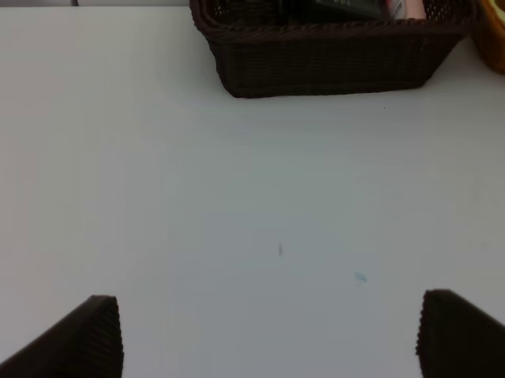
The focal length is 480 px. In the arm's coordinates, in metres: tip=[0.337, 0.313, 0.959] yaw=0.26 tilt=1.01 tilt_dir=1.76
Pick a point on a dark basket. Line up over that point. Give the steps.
Dark basket: pixel (331, 54)
Spot straight below the gripper: below the image
Error right in the image ≈ 0.096 m
Error up in the image ≈ 0.346 m
Image right, in the arm's axes = (cos(yaw), sin(yaw)) = (cos(0.26), sin(0.26)) = (0.966, 0.257)
Image up, in the arm's axes = (-sin(yaw), cos(yaw)) = (-0.257, 0.966)
Move = error right · image right + error up · image up = 0.096 · (0.966, 0.257) + 0.346 · (-0.257, 0.966) = (0.004, 0.359) m
Target = tip + move = (0.337, 0.313) + (0.004, 0.359) = (0.341, 0.672) m
Distance to move = √(0.004² + 0.359²) = 0.359 m
Lined up already (within 0.02 m)? 0.359 ≥ 0.02, so no
